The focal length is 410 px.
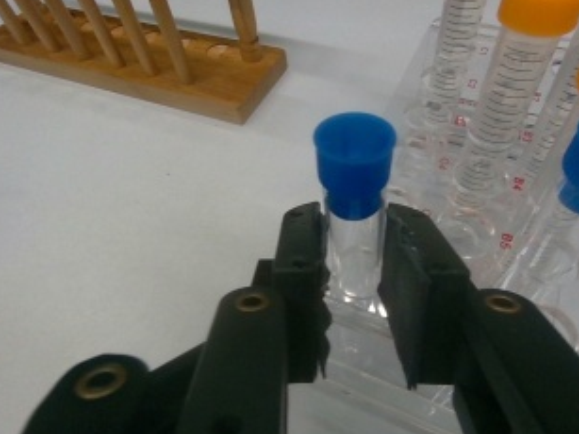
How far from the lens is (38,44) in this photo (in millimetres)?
318

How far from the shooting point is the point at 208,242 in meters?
0.21

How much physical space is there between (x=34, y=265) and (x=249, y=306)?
7.48 inches

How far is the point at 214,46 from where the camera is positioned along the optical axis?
0.30 meters

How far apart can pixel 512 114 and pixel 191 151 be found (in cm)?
18.2

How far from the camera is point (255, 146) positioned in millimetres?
252

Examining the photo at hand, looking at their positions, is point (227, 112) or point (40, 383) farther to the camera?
point (227, 112)

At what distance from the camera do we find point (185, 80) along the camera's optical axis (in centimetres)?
26.8

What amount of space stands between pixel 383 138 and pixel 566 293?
6.25 inches

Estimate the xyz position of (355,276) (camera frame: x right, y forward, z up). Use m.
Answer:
(0.015, 0.092, -0.013)

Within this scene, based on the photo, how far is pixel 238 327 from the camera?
0.07m

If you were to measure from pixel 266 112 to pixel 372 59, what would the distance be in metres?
0.09

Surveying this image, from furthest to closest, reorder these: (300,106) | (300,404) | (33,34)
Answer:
(33,34), (300,106), (300,404)

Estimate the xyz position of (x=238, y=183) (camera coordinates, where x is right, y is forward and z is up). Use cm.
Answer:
(-2.9, 23.5, 1.9)

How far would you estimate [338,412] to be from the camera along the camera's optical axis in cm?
15.8

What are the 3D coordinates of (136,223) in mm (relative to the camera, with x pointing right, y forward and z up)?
(-82, 226, -4)

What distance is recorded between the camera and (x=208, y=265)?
0.20 metres

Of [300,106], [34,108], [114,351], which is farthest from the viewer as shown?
[34,108]

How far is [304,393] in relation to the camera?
0.16 metres

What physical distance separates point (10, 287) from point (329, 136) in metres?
0.21

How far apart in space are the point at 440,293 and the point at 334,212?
2.5 centimetres

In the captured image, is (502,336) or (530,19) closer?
(502,336)

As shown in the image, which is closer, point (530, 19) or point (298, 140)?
point (530, 19)
